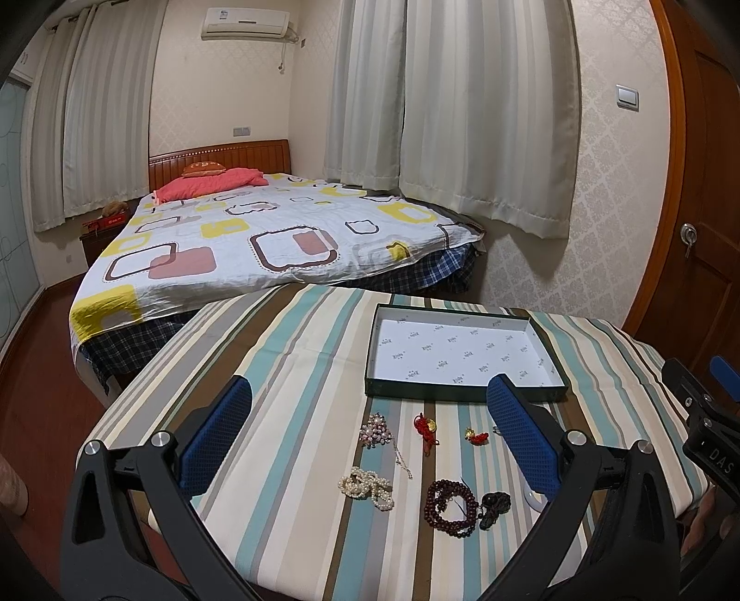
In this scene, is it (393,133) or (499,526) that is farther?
(393,133)

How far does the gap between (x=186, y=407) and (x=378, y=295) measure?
499 mm

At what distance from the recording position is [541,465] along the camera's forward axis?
0.209ft

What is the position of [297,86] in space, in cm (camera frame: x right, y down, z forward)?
(-69.8, -204.3, 212.0)

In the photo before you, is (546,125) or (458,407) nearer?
(458,407)

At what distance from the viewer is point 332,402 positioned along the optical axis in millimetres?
382

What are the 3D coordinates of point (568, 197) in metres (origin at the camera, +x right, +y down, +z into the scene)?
(0.711, -0.362, 0.792)

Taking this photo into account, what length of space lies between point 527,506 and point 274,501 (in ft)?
0.958

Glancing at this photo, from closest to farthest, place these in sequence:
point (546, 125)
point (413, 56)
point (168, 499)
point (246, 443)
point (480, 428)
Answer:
1. point (168, 499)
2. point (246, 443)
3. point (480, 428)
4. point (546, 125)
5. point (413, 56)

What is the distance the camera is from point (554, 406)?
369 mm

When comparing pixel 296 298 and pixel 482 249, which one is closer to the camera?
pixel 296 298

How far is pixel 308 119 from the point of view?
2.147 metres

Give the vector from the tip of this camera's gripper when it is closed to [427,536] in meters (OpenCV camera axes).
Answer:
(0.059, 0.213, 0.083)

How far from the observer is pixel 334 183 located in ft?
6.170

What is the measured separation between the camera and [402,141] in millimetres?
1299

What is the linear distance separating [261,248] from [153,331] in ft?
1.302

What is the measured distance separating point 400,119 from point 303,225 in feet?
2.780

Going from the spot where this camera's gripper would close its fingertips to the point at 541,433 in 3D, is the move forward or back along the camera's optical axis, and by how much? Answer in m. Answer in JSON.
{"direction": "back", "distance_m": 0.061}

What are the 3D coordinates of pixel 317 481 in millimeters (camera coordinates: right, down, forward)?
(-60, 208, 272)

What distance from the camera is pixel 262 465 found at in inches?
11.03

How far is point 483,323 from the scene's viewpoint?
556 mm

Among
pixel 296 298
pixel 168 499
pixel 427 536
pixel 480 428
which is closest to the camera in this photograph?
pixel 168 499

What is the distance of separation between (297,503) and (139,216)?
5.884ft

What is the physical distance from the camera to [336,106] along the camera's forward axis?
155.2 cm

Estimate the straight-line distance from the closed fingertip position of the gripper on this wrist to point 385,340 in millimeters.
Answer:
386

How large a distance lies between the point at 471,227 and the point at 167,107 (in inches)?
103.43

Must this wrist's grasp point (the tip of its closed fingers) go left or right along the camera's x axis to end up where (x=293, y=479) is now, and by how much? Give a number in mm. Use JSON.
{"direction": "left", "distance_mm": 88}
